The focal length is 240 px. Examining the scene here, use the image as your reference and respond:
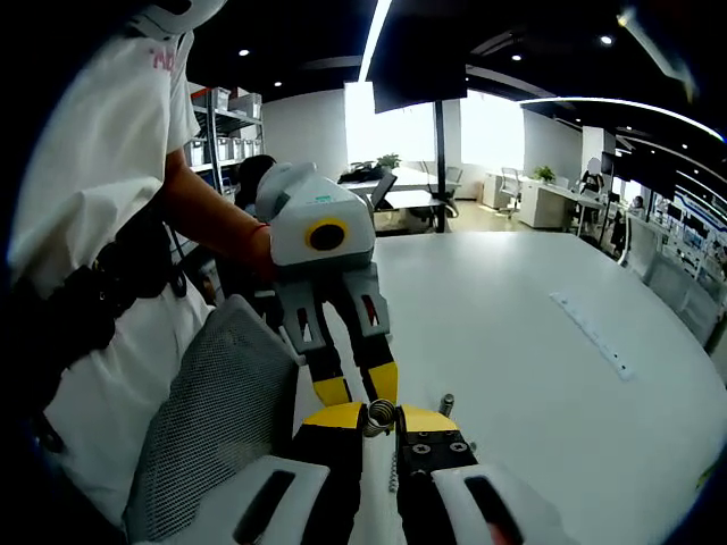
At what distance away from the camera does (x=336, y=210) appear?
14.0 cm

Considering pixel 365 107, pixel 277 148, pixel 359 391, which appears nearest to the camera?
pixel 359 391

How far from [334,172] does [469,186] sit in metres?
2.632

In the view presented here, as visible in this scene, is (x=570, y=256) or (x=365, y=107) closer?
(x=570, y=256)

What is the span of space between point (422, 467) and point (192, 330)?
0.868ft

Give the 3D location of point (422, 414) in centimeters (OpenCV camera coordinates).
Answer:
(2.2, 5.6, 9.7)

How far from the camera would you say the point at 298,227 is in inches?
5.48

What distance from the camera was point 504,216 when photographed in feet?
12.201

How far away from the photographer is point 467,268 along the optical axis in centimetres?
60.7

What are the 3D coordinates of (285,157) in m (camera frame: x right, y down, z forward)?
(-1.578, -2.395, 3.662)

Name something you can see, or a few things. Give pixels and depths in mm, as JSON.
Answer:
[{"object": "spring", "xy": [383, 416], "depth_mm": 106}]

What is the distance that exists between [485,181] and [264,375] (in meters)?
4.990

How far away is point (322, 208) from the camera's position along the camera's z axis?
0.450ft

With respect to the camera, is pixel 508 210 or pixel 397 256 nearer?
pixel 397 256

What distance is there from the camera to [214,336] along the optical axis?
0.851 feet

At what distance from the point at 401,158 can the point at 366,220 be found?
4.291 metres

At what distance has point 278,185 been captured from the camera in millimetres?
149

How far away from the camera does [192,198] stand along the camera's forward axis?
227 millimetres
